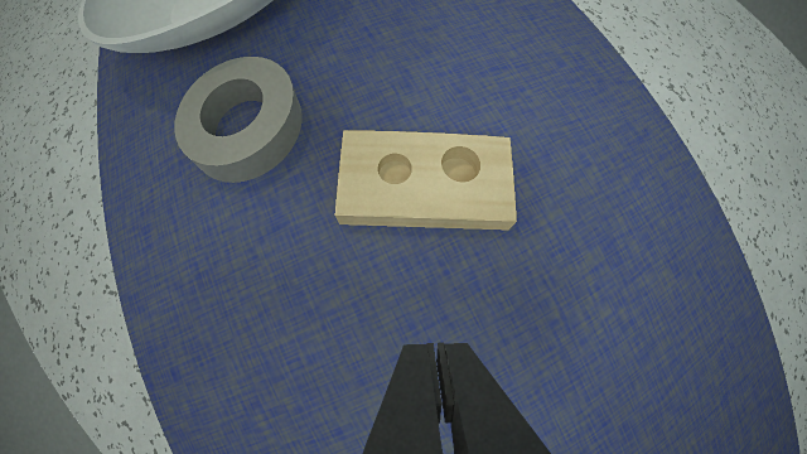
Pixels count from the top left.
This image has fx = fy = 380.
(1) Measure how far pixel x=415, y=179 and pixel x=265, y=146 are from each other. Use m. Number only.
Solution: 0.06
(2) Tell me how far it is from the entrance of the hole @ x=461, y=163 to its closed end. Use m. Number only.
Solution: 0.01
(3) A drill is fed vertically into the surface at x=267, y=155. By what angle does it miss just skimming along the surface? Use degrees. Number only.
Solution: 0
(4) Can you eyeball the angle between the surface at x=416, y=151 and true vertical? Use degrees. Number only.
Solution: 90
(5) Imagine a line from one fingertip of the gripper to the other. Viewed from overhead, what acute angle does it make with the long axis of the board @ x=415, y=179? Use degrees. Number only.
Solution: 2
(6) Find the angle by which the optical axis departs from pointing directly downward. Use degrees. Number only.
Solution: 16
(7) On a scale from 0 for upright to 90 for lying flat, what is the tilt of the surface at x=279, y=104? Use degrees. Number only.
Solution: 90
